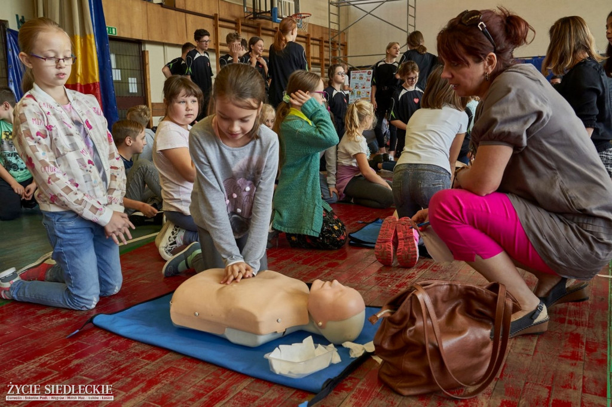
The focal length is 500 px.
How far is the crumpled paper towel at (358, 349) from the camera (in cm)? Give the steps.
Edge pixels: (342, 346), (374, 345)
Actual size ≈ 10.8 cm
Size in the image = √((374 − 342)² + (346 − 345)²) = 32 px
Distance = focal length × actual size ÷ size in the image = 500 × 10.8 ÷ 32 = 168.8 cm
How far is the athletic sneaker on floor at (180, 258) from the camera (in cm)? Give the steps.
Edge pixels: (163, 275), (201, 248)
Actual size ≈ 23.7 cm
Size in the image = √((201 − 163)² + (275 − 248)²) = 47 px
Distance = focal length × actual size ÷ size in the image = 500 × 23.7 ÷ 47 = 252.1 cm
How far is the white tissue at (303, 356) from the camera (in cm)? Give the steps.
Edge pixels: (270, 369), (334, 346)
Actual size ≈ 22.0 cm
Size in the image = √((334 − 270)² + (369 − 346)²) = 68 px
Distance = focal length × actual size ÷ size in the image = 500 × 22.0 ÷ 68 = 161.8 cm
